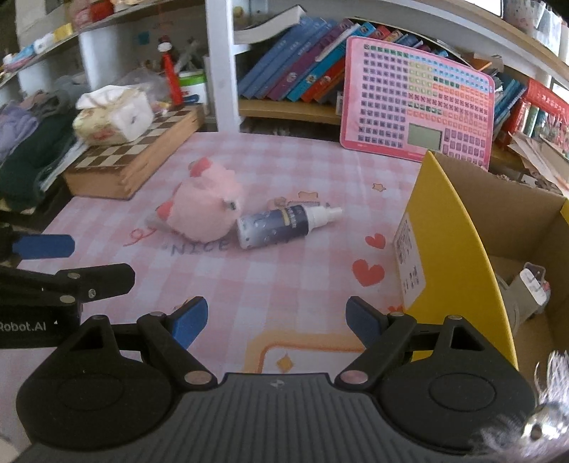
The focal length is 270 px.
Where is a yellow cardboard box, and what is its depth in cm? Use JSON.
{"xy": [459, 256], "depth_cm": 13.9}
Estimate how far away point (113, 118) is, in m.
0.316
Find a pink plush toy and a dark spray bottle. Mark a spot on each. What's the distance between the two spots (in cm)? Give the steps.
Pink plush toy: at (206, 210), depth ≈ 23.9 cm
Dark spray bottle: at (281, 223), depth ≈ 26.1 cm
Difference across the image ≈ 7.0 cm
Depth difference = 26.1 − 23.9 = 2.2 cm
Total distance = √(difference across the image² + depth difference²) = √(7.0² + 2.2²) = 7.3 cm
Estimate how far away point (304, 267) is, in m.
0.258
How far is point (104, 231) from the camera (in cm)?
29.5
